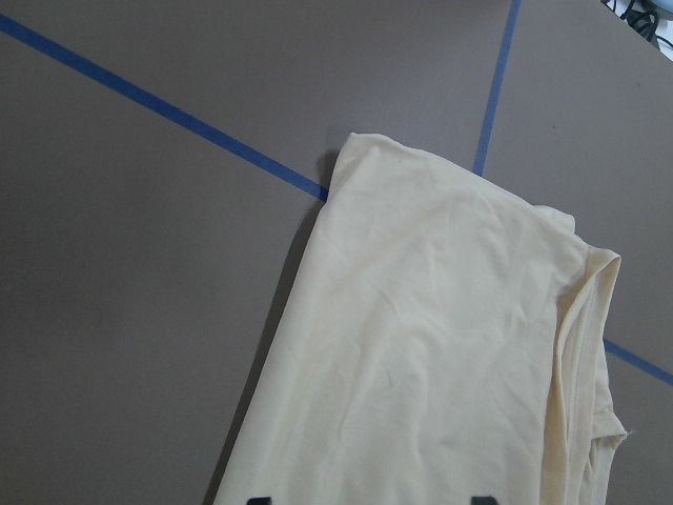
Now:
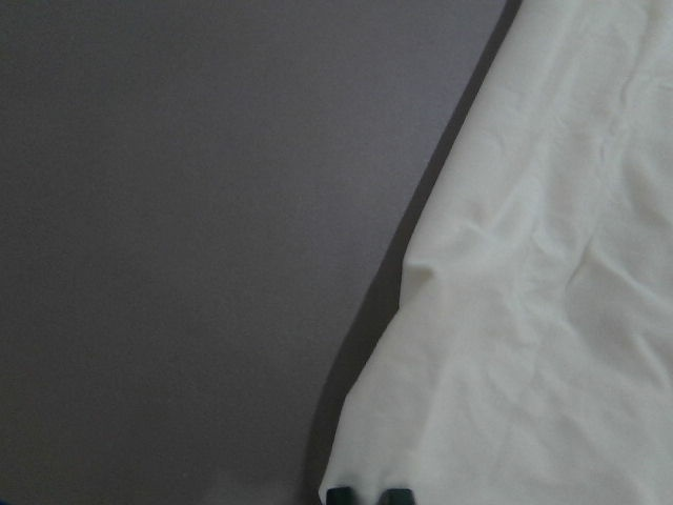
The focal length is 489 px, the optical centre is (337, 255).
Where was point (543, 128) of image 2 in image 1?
[275, 486]
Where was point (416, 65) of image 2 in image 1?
[167, 475]
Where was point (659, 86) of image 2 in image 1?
[372, 407]
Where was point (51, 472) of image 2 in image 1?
out of view
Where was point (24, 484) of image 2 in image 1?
out of view
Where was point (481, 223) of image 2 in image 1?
out of view
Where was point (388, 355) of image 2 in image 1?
out of view
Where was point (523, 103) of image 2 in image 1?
[257, 472]
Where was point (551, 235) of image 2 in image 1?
out of view
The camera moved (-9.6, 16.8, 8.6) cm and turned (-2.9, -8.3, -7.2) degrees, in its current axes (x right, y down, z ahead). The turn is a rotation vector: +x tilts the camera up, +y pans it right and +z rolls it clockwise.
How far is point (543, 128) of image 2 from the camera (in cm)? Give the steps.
Match in image 1: (275, 486)
Lens distortion: small
With the camera's turn undone = (275, 486) rotated by (2.9, 8.3, 7.2) degrees = (321, 449)
Parallax in y = 449 - 128 = 321 px
Pixels from centre = 449 - 255 = 194 px
Depth = (focal length · move down - pixels from centre · move ahead) / parallax = (489 · 16.8 - 194 · 8.6) / 321 = (8215.2 - 1668.4) / 321 = 6546.8 / 321 = 20.4 cm
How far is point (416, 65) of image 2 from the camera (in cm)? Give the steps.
Match in image 1: (167, 475)
Lens distortion: small
With the camera's turn undone = (167, 475) rotated by (2.9, 8.3, 7.2) degrees = (223, 420)
Parallax in y = 420 - 65 = 355 px
Pixels from centre = 420 - 255 = 165 px
Depth = (focal length · move down - pixels from centre · move ahead) / parallax = (489 · 16.8 - 165 · 8.6) / 355 = (8215.2 - 1419) / 355 = 6796.2 / 355 = 19.1 cm
